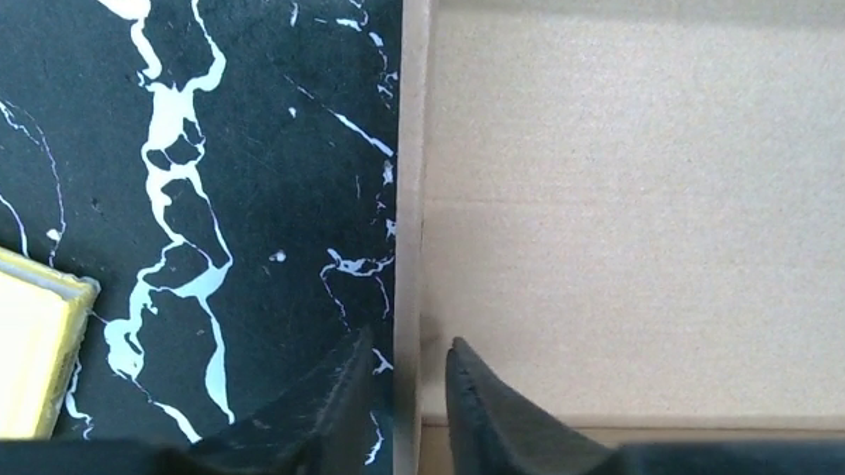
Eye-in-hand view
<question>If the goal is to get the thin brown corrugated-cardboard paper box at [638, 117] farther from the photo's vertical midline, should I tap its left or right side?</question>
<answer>left</answer>
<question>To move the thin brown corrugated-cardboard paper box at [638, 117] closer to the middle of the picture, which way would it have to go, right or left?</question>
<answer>left</answer>
